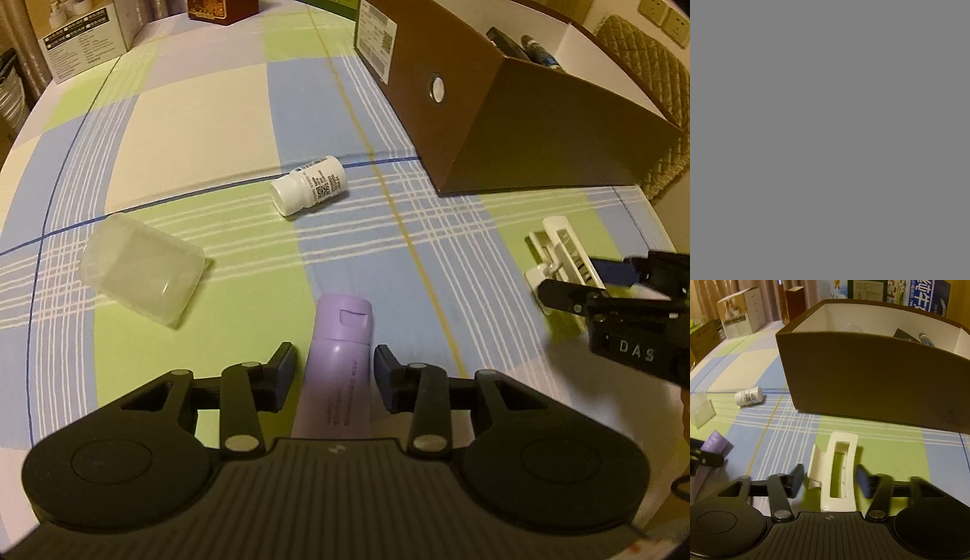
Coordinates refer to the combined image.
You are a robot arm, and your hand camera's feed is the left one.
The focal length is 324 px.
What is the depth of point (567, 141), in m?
0.184
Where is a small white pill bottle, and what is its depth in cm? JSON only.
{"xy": [311, 185], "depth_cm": 19.7}
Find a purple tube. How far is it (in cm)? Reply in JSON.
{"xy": [339, 366], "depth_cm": 13.8}
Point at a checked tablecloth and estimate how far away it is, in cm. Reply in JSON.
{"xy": [215, 130], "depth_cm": 24.1}
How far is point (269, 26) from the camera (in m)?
0.339
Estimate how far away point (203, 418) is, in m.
0.148
